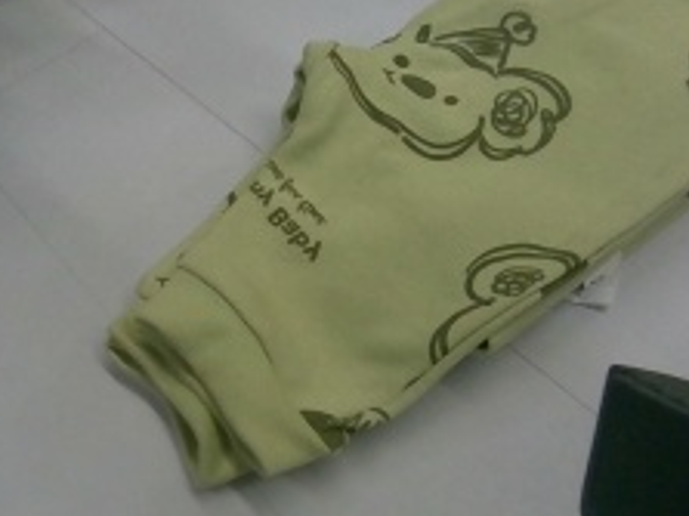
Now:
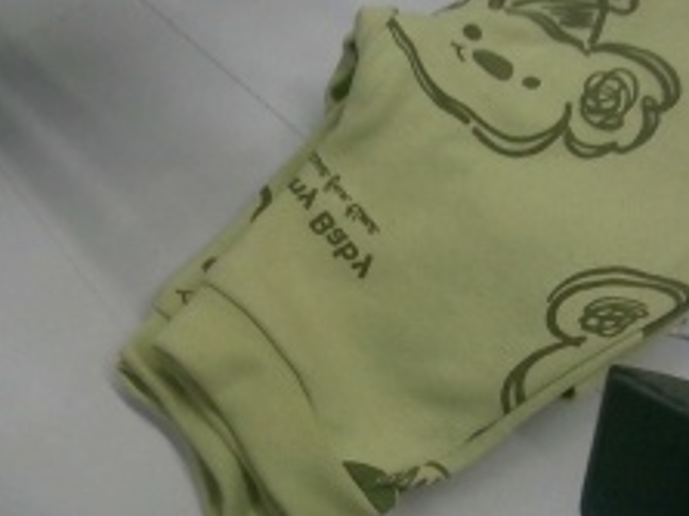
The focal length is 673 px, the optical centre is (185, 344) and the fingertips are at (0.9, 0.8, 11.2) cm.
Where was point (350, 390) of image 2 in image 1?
[305, 352]
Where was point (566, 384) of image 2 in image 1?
[481, 337]
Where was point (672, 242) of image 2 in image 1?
[564, 222]
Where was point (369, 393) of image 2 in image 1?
[321, 353]
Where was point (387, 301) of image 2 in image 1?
[334, 278]
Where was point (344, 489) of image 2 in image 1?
[301, 431]
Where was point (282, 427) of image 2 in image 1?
[248, 381]
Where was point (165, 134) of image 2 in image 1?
[144, 154]
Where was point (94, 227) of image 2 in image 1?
[82, 233]
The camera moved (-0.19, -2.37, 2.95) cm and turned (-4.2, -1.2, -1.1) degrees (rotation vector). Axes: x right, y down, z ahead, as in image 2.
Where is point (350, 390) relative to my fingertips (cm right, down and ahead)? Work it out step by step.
Same point in image 1: (305, 352)
Lens distortion: small
Without the rotation = (305, 352) rotated by (4.2, 1.2, 1.1) degrees = (320, 305)
Disparity in y = 305 - 390 = -85 px
Pixels from centre = 305 - 344 = -39 px
Depth = (focal length * move down - pixels from centre * move ahead) / disparity = (673 * (-2.37) - (-39) * 2.95) / (-85) = (-1595.01 - (-115.05)) / (-85) = -1479.96 / (-85) = 17.4 cm
Right of the camera = (x - centre x) * depth / focal length = (350 - 185) * 17.4 / 673 = 4.3 cm
Down from the camera = (y - centre y) * depth / focal length = (390 - 344) * 17.4 / 673 = 1.2 cm
Offset = (right, down, depth) - fingertips = (4.3, 1.2, 17.4) - (0.9, 0.8, 11.2) = (3.4, 0.4, 6.2) cm
Between the fingers? no
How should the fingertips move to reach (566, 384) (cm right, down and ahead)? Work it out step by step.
Same point in image 1: (481, 337)
Lens distortion: small
Without the rotation = (481, 337) rotated by (4.2, 1.2, 1.1) degrees = (500, 293)
Disparity in y = 293 - 384 = -91 px
Pixels from centre = 293 - 344 = -51 px
Depth = (focal length * move down - pixels from centre * move ahead) / disparity = (673 * (-2.37) - (-51) * 2.95) / (-91) = (-1595.01 - (-150.45)) / (-91) = -1444.56 / (-91) = 15.9 cm
Right of the camera = (x - centre x) * depth / focal length = (566 - 185) * 15.9 / 673 = 9.0 cm
Down from the camera = (y - centre y) * depth / focal length = (384 - 344) * 15.9 / 673 = 0.9 cm
Offset = (right, down, depth) - fingertips = (9.0, 0.9, 15.9) - (0.9, 0.8, 11.2) = (8.1, 0.1, 4.7) cm
Between the fingers? no
